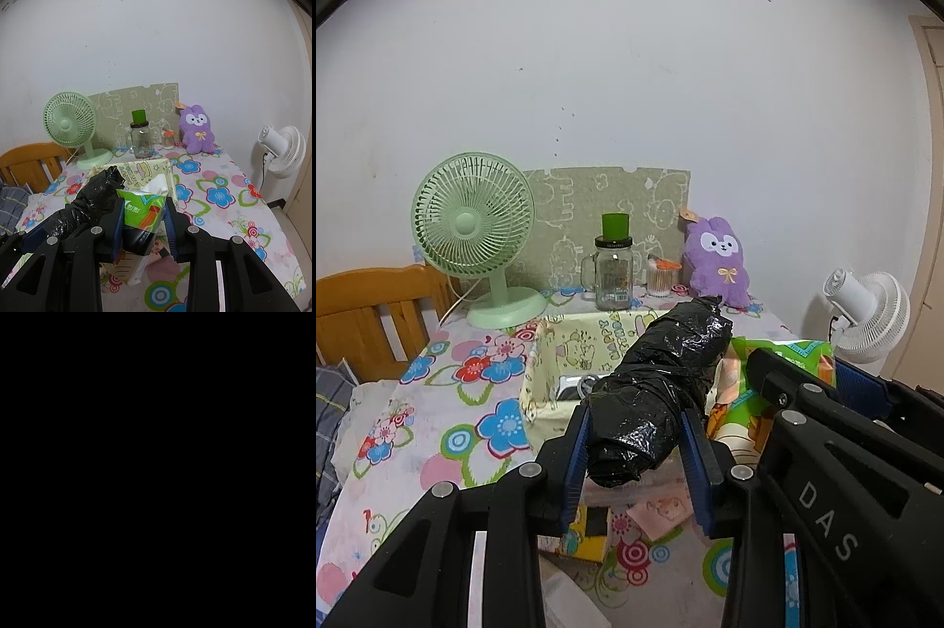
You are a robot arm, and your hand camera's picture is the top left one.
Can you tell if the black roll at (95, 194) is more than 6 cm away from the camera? yep
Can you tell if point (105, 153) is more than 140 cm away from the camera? nope
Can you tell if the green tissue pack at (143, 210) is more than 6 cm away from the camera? yep
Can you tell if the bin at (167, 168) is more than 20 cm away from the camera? yep
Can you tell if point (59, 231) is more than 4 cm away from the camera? yep
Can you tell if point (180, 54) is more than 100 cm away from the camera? nope
